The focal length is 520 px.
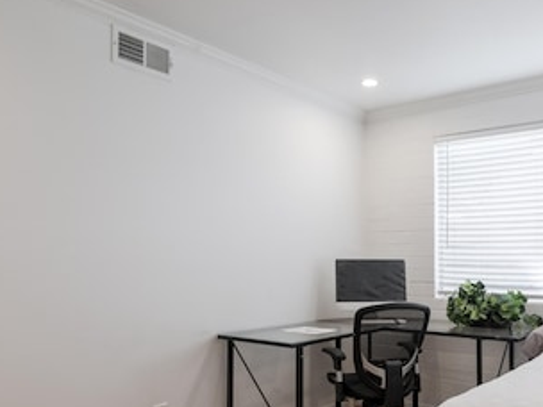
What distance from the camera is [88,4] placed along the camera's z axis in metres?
3.06

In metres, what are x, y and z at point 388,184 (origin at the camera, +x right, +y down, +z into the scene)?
(1.06, -0.16, 4.63)

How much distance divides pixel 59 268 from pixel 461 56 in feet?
9.02

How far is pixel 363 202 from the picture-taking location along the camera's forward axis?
4774 mm

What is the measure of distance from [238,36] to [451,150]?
1990 mm

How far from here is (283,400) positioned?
12.6ft

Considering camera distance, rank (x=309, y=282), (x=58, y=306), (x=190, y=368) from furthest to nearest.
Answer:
1. (x=309, y=282)
2. (x=190, y=368)
3. (x=58, y=306)

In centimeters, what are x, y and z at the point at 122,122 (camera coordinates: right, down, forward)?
(-80, -44, 316)

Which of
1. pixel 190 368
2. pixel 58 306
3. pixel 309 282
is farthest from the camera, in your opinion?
pixel 309 282

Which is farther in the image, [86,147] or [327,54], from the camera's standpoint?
[327,54]

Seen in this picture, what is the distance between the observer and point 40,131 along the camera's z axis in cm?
286

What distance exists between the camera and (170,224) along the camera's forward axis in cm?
332

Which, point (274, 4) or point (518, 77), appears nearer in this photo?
point (274, 4)

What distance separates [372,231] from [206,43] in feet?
7.07

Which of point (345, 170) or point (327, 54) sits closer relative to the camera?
point (327, 54)

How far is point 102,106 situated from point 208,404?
189cm

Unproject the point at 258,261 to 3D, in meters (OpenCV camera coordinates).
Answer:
(-0.08, 0.43, 3.81)

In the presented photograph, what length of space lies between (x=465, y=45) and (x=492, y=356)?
7.42ft

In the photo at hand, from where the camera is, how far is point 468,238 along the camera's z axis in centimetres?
412

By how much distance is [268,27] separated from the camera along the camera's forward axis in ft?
10.7

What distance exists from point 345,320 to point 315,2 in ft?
7.88

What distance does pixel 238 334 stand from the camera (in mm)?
3406

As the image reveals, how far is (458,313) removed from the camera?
12.0 feet
